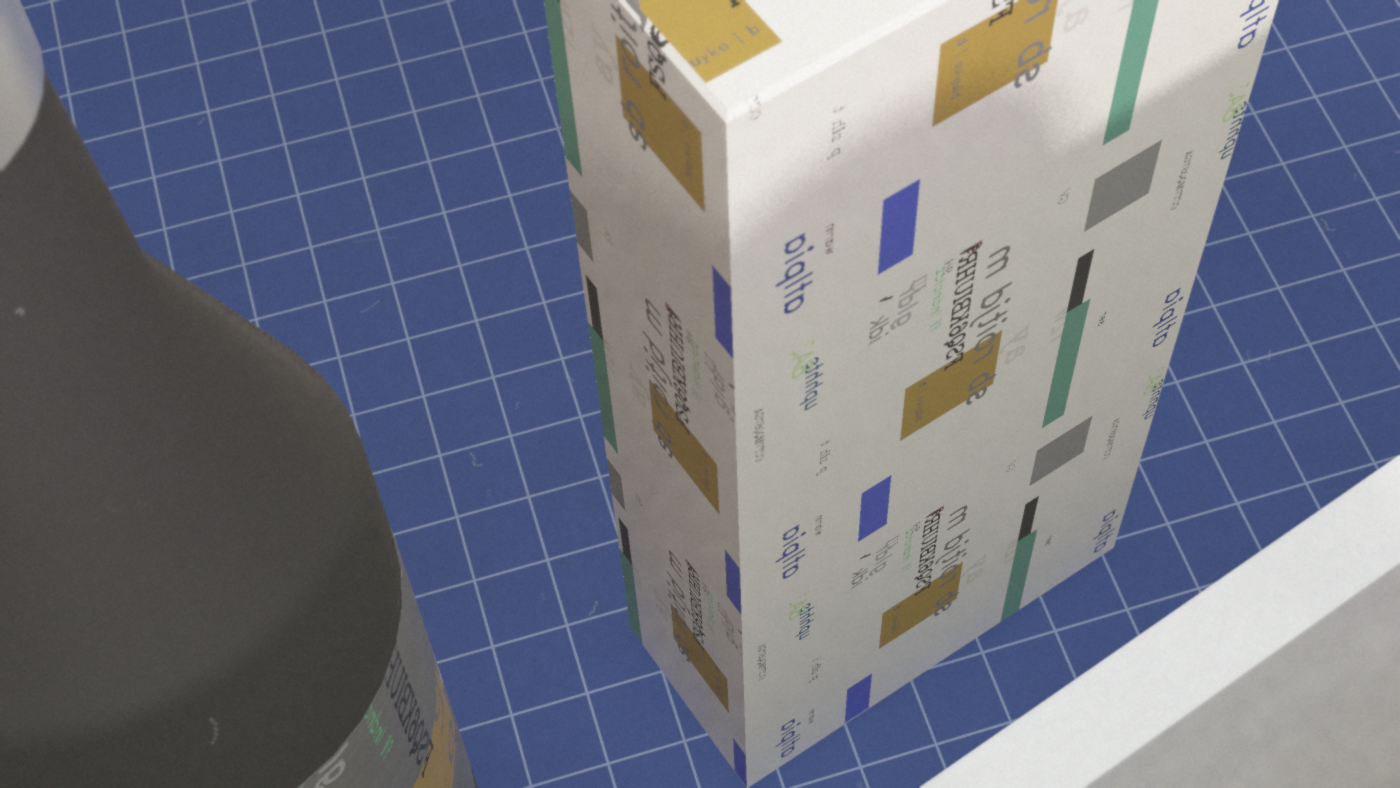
What depth would a depth sensor at the camera report for pixel 1394,327? In mm, please. Answer: about 411 mm
Where along the depth axis is pixel 349,554, counting from the camera? In mm, please. Answer: about 234 mm
From the camera's point of view, is pixel 1105,331 or pixel 889,251 farther away? Answer: pixel 1105,331
Where along the depth axis is pixel 1309,505, counting from the camera? In mm, please. Answer: about 391 mm
distance camera pixel 342,501
In mm, please. Answer: about 234 mm
